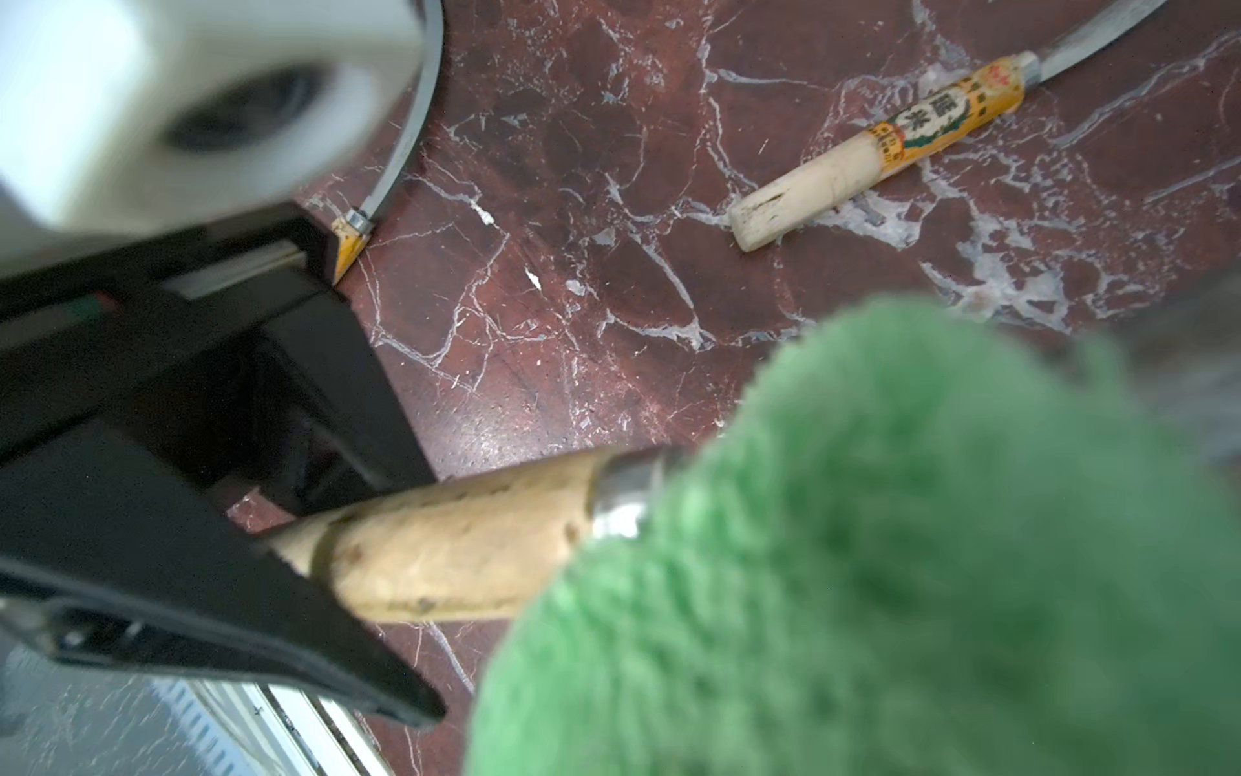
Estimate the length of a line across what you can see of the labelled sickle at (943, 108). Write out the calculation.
True size ~ 2.3 cm
Opposite edges: (934, 91), (960, 138)
Size in pixels = sqrt((960 - 934)**2 + (138 - 91)**2) = 54 px
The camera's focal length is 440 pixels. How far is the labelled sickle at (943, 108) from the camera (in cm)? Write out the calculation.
Depth = focal length * true size / size in pixels = 440 * 2.3 / 54 = 18.7 cm
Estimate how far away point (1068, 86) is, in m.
0.20
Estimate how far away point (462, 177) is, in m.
0.28
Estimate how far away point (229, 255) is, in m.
0.10
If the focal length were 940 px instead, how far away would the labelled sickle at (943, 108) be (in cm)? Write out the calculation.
Depth = focal length * true size / size in pixels = 940 * 2.3 / 54 = 40.0 cm
